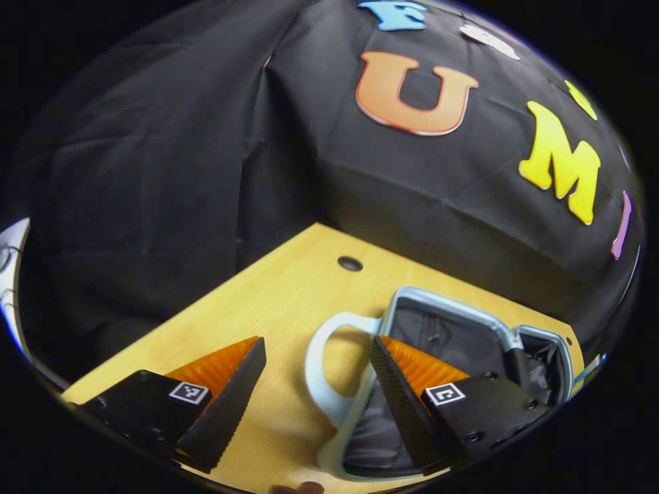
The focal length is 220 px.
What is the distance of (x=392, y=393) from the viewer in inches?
3.39

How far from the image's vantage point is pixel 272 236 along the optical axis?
1.927ft

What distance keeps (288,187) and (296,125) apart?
0.604ft

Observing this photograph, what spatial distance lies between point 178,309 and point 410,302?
64.5 centimetres

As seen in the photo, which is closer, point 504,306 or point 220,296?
point 220,296

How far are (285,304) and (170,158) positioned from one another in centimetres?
43.9

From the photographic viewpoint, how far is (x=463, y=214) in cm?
42.0

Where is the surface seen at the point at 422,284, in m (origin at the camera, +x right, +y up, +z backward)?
(0.189, -0.086, -0.408)

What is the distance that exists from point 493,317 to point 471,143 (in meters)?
0.41

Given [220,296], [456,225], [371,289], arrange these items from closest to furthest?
[220,296]
[371,289]
[456,225]

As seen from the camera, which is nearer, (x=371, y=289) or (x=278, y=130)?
(x=371, y=289)

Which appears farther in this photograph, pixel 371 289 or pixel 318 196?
pixel 318 196

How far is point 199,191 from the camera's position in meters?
0.44

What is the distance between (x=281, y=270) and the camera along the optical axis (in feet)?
1.02

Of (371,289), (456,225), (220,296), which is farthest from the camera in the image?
(456,225)

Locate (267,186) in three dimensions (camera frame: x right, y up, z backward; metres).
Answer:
(-0.163, 0.180, -0.536)

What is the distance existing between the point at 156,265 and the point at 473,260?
0.81 metres

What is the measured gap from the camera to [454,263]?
1.557ft

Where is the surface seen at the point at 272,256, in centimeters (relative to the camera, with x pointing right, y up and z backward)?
(-9.0, -1.8, -33.5)

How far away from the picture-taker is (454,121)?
34.9 cm

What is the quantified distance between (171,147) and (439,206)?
620mm

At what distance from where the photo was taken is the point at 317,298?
282mm

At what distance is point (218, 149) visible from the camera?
0.43m
